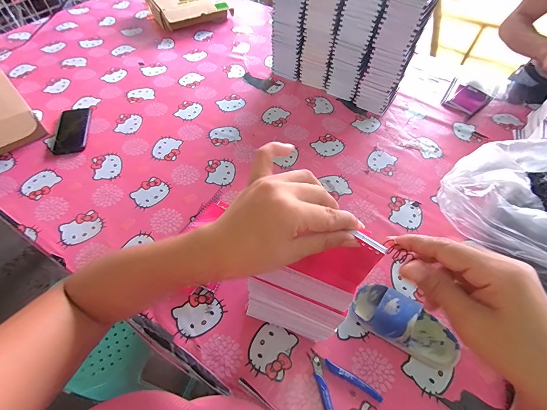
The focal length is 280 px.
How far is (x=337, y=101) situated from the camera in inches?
33.75

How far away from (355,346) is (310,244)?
345 mm

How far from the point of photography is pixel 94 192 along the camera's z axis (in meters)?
0.647

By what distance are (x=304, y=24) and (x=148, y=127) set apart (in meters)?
0.516

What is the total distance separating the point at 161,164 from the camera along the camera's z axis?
704 mm

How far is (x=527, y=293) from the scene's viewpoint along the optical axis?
17.0cm

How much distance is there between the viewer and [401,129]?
798mm

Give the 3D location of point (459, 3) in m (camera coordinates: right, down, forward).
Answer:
(0.880, -0.955, 1.334)

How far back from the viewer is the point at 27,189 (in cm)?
64.8

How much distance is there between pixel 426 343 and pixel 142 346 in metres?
0.652

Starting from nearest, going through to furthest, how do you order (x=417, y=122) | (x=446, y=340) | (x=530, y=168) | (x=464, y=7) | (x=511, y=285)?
1. (x=511, y=285)
2. (x=446, y=340)
3. (x=530, y=168)
4. (x=417, y=122)
5. (x=464, y=7)

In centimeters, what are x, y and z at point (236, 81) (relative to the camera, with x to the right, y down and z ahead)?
(-11.8, -39.6, 90.7)

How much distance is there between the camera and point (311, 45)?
815mm

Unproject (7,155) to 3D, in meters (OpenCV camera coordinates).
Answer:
(-0.675, -0.125, 0.714)

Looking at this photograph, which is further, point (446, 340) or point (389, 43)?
point (389, 43)

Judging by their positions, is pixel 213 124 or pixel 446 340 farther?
pixel 213 124

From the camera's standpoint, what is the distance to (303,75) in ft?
2.915

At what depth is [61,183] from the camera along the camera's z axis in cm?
67.0

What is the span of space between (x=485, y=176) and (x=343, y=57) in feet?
1.613

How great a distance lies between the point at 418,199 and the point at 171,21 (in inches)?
40.55

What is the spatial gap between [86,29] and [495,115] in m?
1.467

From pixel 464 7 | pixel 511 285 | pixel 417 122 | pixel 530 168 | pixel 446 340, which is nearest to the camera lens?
pixel 511 285
